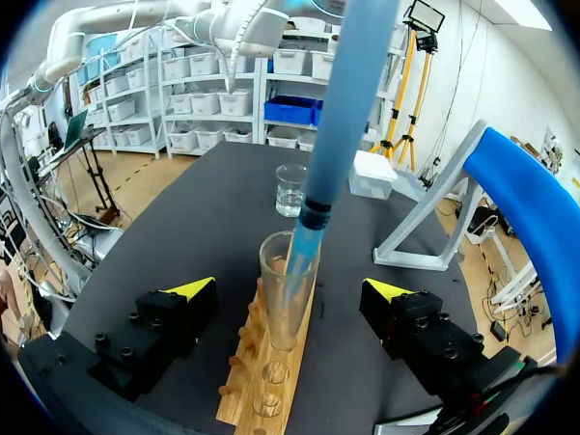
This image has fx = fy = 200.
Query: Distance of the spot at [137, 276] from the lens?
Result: 253mm
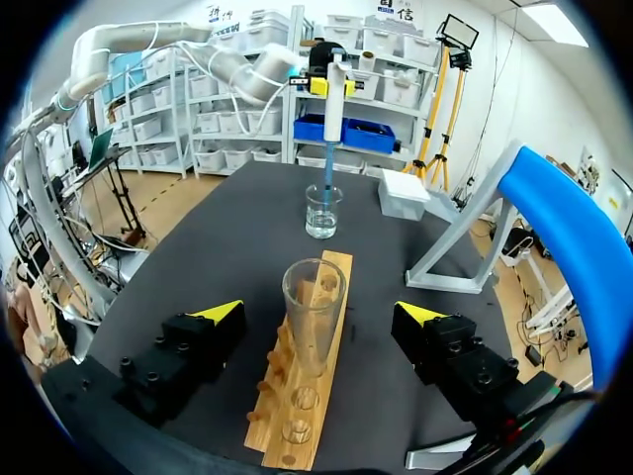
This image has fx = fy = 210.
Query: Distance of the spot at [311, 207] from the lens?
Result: 355mm
